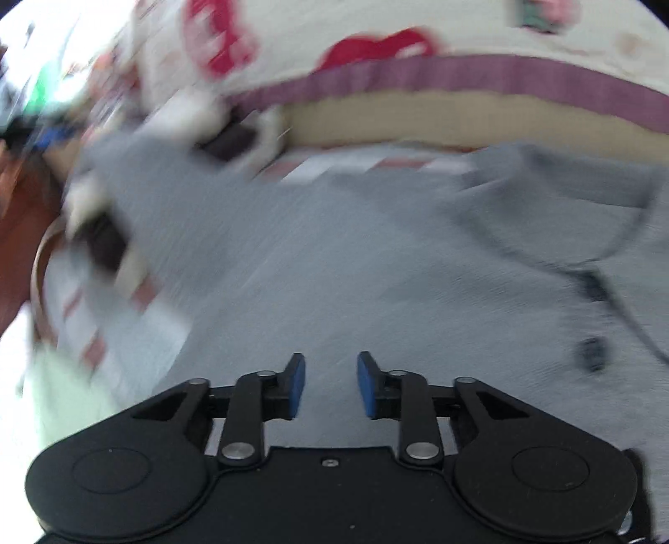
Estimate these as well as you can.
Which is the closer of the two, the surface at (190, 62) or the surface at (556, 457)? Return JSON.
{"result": "surface at (556, 457)"}
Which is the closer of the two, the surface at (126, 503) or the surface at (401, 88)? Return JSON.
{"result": "surface at (126, 503)"}
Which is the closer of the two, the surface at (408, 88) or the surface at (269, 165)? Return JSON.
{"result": "surface at (408, 88)"}
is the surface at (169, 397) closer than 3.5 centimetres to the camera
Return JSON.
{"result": false}
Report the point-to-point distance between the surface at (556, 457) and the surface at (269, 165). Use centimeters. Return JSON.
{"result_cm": 52.4}
